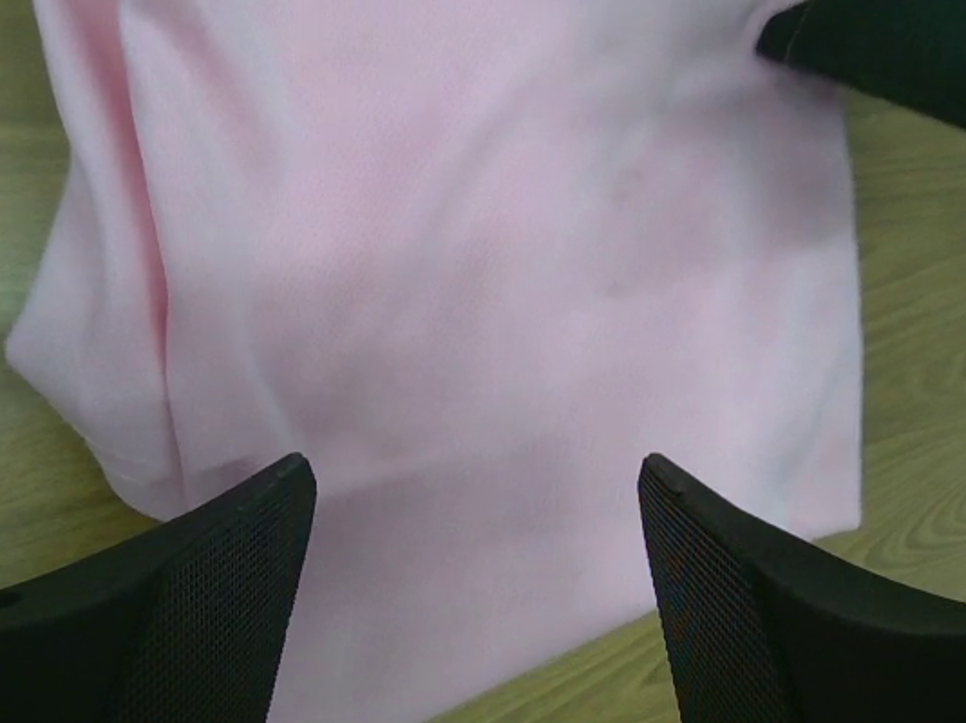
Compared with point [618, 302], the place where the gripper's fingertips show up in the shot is lower.
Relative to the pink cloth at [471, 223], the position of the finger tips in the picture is lower.
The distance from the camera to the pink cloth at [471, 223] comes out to 0.19 meters.
